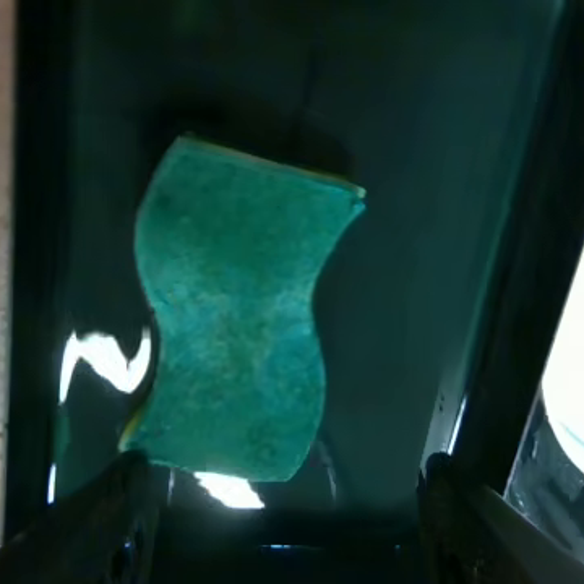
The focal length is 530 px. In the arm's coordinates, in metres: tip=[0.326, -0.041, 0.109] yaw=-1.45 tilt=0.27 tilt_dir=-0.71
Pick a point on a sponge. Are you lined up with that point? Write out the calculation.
Sponge: at (245, 218)
Going straight down, the gripper lands at: (233, 322)
Gap right in the image ≈ 0.003 m
Gap up in the image ≈ 0.036 m
Image right, in the arm's axes = (cos(yaw), sin(yaw)) = (cos(-1.45), sin(-1.45)) = (0.121, -0.993)
Image up, in the arm's axes = (-sin(yaw), cos(yaw)) = (0.993, 0.121)
Move = gap right * image right + gap up * image up = 0.003 * (0.121, -0.993) + 0.036 * (0.993, 0.121) = (0.036, 0.001) m
Goal = tip + move = (0.326, -0.041) + (0.036, 0.001) = (0.362, -0.040) m
Length of the move = sqrt(0.036^2 + 0.001^2) = 0.036 m
Lined up (within 0.02 m)? 0.036 >= 0.02, so no
